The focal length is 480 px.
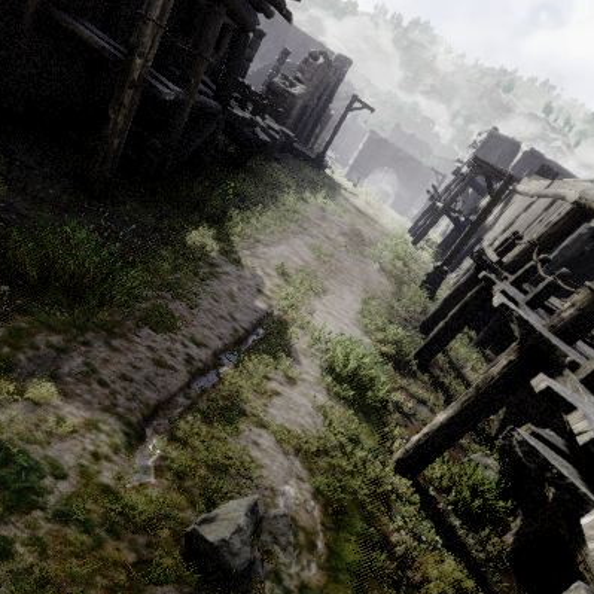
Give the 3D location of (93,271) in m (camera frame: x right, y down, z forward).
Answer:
(-2.82, -0.33, 6.66)

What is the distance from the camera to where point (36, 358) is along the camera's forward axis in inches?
192

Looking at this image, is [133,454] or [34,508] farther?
[133,454]

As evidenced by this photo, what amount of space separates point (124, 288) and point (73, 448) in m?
2.89

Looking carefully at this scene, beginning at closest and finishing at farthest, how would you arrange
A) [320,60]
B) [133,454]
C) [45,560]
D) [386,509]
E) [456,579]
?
[45,560], [133,454], [456,579], [386,509], [320,60]

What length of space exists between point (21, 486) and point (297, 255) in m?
9.64

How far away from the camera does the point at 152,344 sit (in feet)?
20.1

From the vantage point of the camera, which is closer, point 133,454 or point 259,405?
point 133,454

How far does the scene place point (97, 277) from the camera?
6431mm

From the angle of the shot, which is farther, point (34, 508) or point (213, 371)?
point (213, 371)

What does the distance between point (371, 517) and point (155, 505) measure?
2792 mm

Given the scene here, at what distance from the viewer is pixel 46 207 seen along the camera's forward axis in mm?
7931

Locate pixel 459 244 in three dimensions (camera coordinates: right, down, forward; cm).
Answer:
(565, -175, 1684)

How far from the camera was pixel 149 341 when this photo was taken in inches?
241

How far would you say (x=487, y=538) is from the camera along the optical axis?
22.1ft

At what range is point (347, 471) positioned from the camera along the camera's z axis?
6071 millimetres

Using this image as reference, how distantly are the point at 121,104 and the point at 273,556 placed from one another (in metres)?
8.11

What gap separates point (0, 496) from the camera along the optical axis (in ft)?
11.4

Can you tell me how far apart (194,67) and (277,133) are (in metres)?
7.27

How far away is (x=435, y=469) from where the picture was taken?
7593 mm

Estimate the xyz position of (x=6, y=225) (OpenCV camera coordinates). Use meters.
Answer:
(-4.15, -0.99, 6.96)

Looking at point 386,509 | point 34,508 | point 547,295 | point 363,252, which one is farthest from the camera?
point 363,252

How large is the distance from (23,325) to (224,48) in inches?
589
